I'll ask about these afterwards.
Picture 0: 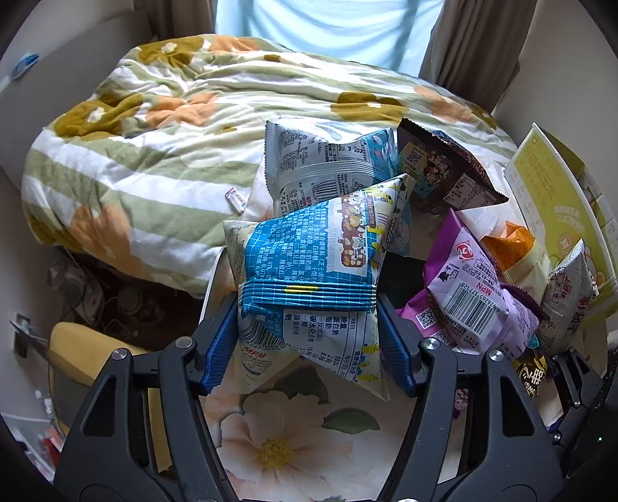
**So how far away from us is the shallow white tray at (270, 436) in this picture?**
12.2 cm

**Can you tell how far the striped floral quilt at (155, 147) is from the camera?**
50.3 cm

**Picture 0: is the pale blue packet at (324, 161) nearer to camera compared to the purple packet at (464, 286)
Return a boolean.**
false

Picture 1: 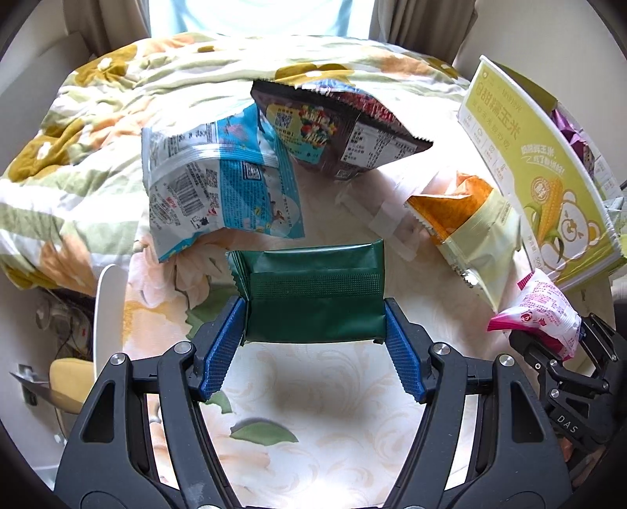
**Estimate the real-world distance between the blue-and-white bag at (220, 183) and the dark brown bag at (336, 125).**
8.5 cm

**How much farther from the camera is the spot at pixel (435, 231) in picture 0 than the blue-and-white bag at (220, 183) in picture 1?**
7.4 cm

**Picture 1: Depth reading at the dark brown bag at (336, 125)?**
14.7 cm

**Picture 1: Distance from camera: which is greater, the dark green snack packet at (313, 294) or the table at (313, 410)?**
the table

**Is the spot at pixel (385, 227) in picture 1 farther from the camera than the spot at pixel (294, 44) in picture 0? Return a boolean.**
false

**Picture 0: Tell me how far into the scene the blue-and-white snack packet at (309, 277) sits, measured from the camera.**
9.2 cm

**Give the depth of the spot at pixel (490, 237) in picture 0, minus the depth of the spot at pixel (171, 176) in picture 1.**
4.9 cm

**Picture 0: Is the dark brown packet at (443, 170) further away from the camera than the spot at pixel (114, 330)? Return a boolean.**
false

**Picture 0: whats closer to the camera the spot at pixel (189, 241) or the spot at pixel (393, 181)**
the spot at pixel (393, 181)

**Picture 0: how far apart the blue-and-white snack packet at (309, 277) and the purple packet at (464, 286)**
8.6 cm

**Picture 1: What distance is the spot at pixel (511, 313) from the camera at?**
14.7 cm

